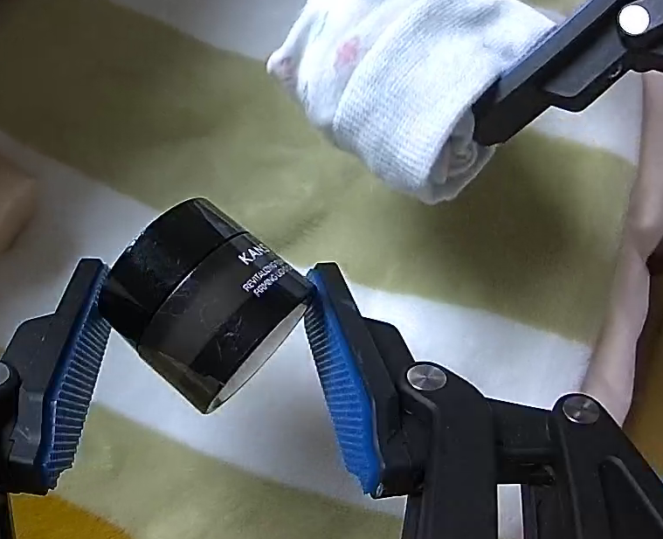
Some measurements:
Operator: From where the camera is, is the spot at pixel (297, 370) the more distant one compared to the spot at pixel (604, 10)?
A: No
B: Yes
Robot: B
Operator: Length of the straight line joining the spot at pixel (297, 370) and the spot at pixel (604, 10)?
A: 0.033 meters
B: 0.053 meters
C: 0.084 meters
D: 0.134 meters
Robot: D
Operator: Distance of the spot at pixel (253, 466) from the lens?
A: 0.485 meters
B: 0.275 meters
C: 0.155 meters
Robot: C
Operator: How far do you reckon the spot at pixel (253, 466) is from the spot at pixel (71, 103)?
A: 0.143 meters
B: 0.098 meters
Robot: A
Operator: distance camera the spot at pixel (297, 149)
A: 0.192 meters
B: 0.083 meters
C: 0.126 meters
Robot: A
